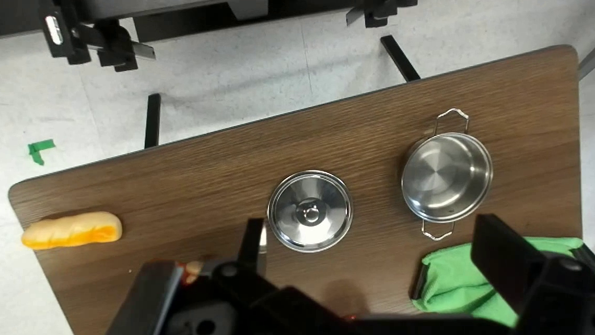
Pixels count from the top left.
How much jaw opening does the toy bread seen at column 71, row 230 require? 3.4 cm
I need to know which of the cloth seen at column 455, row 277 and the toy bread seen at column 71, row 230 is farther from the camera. The cloth
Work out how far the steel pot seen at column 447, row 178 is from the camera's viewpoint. 44.6 cm
